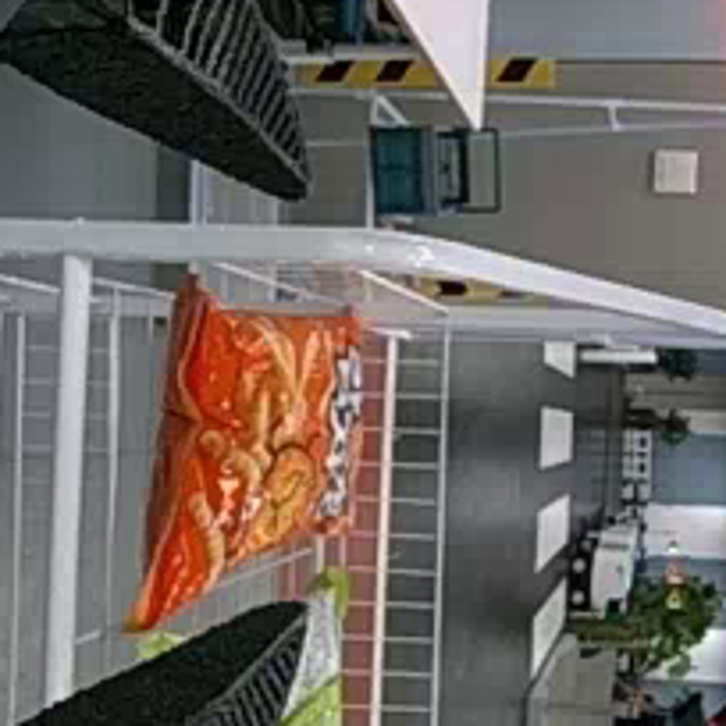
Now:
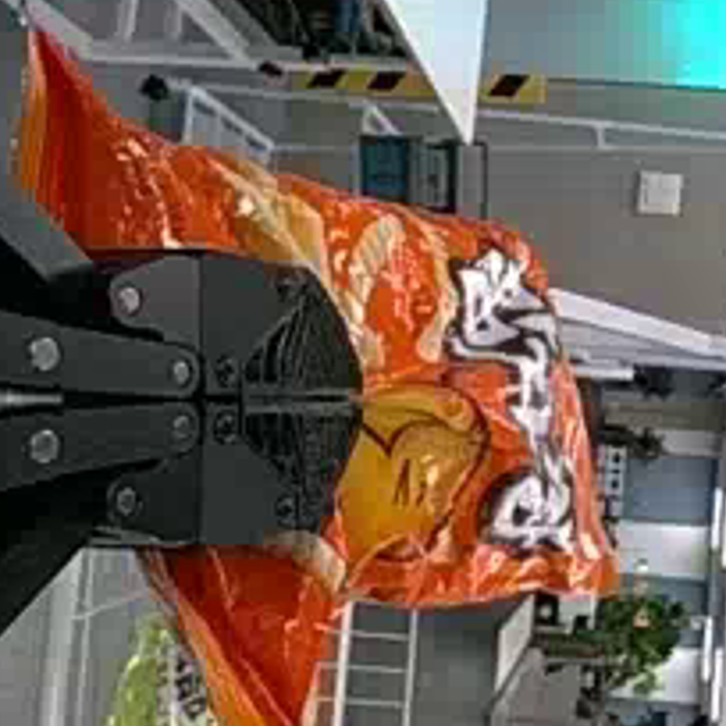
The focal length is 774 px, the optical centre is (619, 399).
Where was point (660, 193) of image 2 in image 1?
[675, 172]
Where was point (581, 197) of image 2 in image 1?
[596, 179]
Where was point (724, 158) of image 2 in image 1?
out of view
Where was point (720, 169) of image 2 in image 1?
out of view
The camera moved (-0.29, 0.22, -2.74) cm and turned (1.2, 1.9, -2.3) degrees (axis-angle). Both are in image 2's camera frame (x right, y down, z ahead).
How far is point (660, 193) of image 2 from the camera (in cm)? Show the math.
Same point in image 1: (675, 172)
Lens distortion: small
Without the rotation = (675, 172) rotated by (-1.2, -1.9, 2.3) degrees = (658, 192)
Shift in x = 658 - 660 = -2 px, too small to triangulate
Depth by eye: about 225.0 cm
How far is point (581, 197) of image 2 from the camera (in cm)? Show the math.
Same point in image 1: (596, 179)
Lens distortion: small
Without the rotation = (596, 179) rotated by (-1.2, -1.9, 2.3) degrees = (579, 195)
Shift in x = 579 - 581 = -2 px, too small to triangulate
Depth by eye: about 227.2 cm
